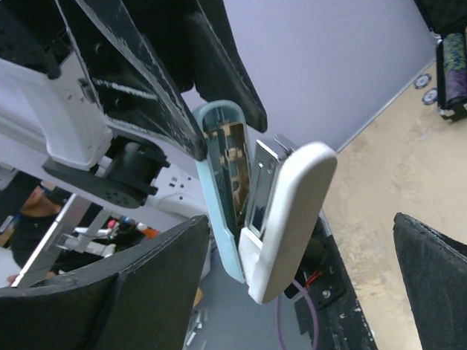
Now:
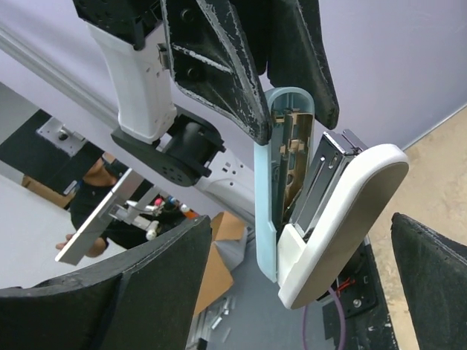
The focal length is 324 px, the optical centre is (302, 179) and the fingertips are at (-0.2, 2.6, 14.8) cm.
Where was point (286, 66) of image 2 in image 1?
[210, 80]
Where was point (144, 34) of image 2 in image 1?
[57, 63]
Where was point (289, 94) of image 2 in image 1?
[218, 108]
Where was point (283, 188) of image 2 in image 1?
[231, 195]
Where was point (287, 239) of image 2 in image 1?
[245, 242]
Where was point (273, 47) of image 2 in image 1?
[194, 64]
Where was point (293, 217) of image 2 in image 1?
[247, 220]
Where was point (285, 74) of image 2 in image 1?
[211, 88]
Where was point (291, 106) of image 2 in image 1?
[223, 118]
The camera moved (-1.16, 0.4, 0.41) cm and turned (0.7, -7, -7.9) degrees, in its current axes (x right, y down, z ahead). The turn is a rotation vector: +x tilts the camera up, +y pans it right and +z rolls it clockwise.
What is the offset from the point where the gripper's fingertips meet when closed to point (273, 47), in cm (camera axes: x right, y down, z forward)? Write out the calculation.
In image 1: (194, 64)
Lens distortion: small
Without the rotation = (194, 64) rotated by (-0.7, 7, 7.9) degrees = (252, 61)
Shift in x = 252 - 273 = -21 px
Pixels from centre = 252 - 302 = -50 px
Depth = (focal length * move right - pixels from centre * move ahead) / shift = (324 * (-1.16) - (-50) * 0.41) / (-21) = (-375.84 - (-20.5)) / (-21) = -355.34 / (-21) = 16.9 cm
Right of the camera = (x - centre x) * depth / focal length = (273 - 302) * 16.9 / 324 = -1.5 cm
Down from the camera = (y - centre y) * depth / focal length = (47 - 179) * 16.9 / 324 = -6.9 cm
From the fingertips = (right, down, depth) - fingertips = (-1.5, -6.9, 16.9) - (-0.2, 2.6, 14.8) = (-1.3, -9.5, 2.1) cm
Is that point where the fingertips would close? no
